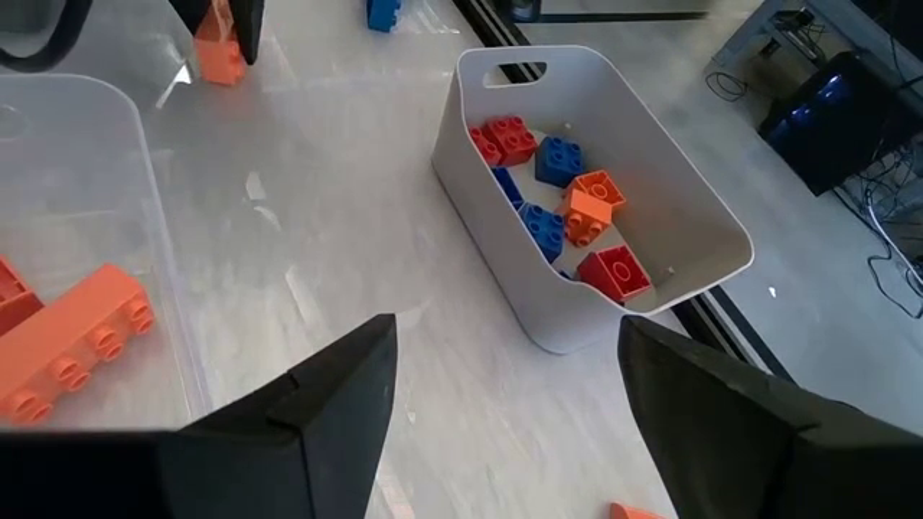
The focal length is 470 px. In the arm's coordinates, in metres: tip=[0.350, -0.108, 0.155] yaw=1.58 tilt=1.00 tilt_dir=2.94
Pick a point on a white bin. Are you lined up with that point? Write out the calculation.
White bin: pixel (678, 216)
Where the gripper would land, going straight down: (386, 468)
Gap right in the image: about 0.182 m
Gap up in the image: about 0.164 m
Image right, in the arm's axes = (cos(yaw), sin(yaw)) = (cos(1.58), sin(1.58)) = (-0.009, 1.000)
Image up, in the arm's axes = (-sin(yaw), cos(yaw)) = (-1.000, -0.009)
Move = gap right * image right + gap up * image up = 0.182 * (-0.009, 1.000) + 0.164 * (-1.000, -0.009) = (-0.166, 0.181) m
Goal = tip + move = (0.350, -0.108) + (-0.166, 0.181) = (0.184, 0.073) m
Length of the move = sqrt((-0.166)^2 + 0.181^2) = 0.246 m
Lined up (within 0.02 m)? 0.246 >= 0.02, so no
